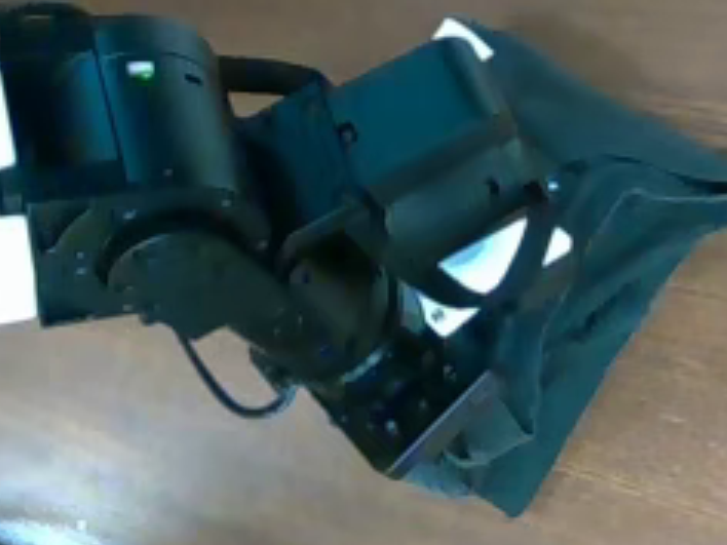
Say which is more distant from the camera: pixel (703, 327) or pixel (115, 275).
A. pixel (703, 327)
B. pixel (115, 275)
A
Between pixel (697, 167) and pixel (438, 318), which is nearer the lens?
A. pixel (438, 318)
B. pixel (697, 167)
A
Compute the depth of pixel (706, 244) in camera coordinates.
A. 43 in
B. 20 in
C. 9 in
B
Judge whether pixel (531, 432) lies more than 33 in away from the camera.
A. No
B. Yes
A
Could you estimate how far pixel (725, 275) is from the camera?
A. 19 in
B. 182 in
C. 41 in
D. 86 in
A
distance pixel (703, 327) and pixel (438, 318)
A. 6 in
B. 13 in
A
